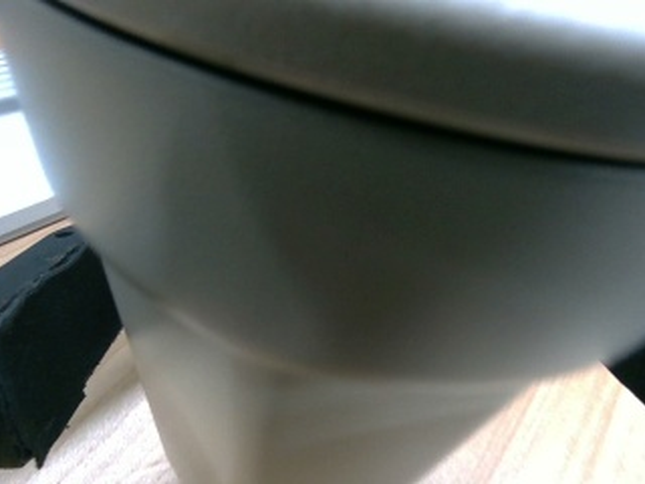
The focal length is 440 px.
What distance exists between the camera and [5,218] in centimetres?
17.3

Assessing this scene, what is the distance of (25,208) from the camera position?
6.98 inches

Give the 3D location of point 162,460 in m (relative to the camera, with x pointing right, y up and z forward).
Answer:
(-0.048, -0.066, 0.130)

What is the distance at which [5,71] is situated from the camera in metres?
0.25

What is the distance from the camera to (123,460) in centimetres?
12.9

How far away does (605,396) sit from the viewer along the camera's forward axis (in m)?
0.18

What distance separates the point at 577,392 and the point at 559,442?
0.03 m

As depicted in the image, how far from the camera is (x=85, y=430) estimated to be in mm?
133

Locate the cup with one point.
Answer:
(361,283)

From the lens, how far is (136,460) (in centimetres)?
13.0

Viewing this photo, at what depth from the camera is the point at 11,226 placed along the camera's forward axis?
0.577ft

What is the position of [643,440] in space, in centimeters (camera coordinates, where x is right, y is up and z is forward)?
(12.3, -7.6, 16.8)

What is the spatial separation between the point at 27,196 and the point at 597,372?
0.843 feet
